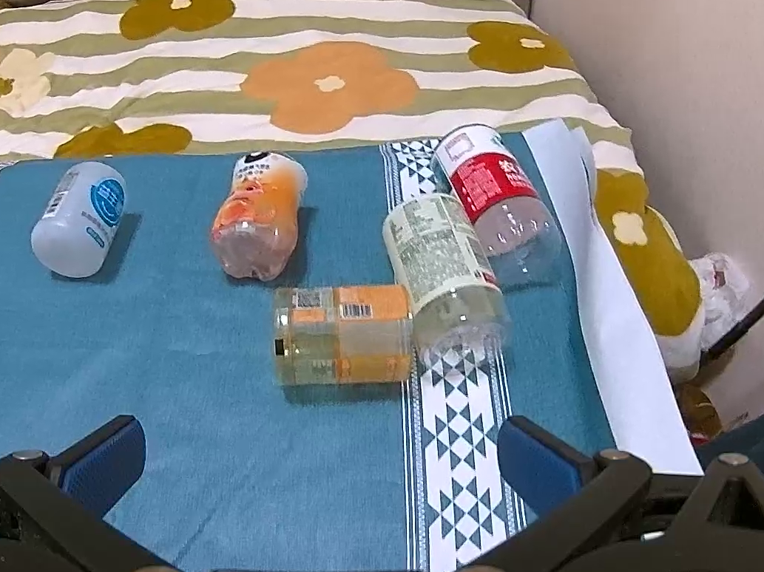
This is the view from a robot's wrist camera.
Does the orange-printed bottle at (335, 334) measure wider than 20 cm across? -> No.
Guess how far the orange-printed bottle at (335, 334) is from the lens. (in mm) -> 300
